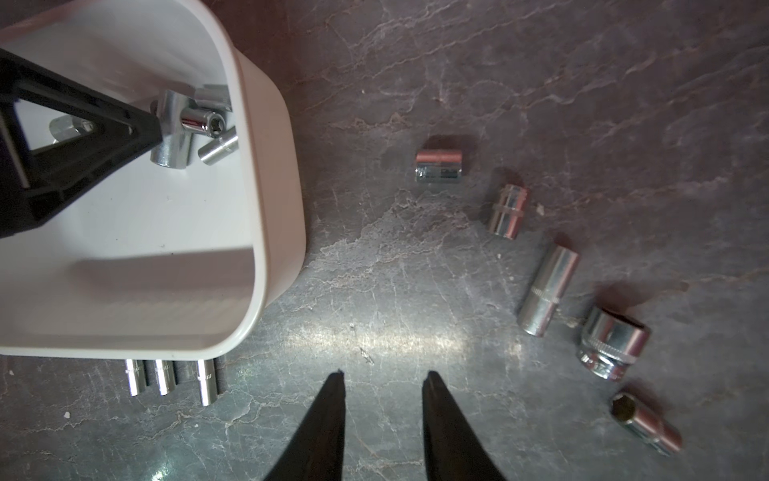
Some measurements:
side-to-side offset of the short socket @ (615,336) from fingertips
I need it in centimeters. -> 11.5 cm right
side-to-side offset of the thin socket @ (554,274) from fingertips
I need it in centimeters. -> 9.2 cm right
How far forward is the thin socket @ (554,274), measured from the fingertips along where the gripper points, in centimeters? -> 5.8 cm
If the end effector travels 1.5 cm straight along where it's pointed, does it stop short of the short socket @ (615,336)? -> yes
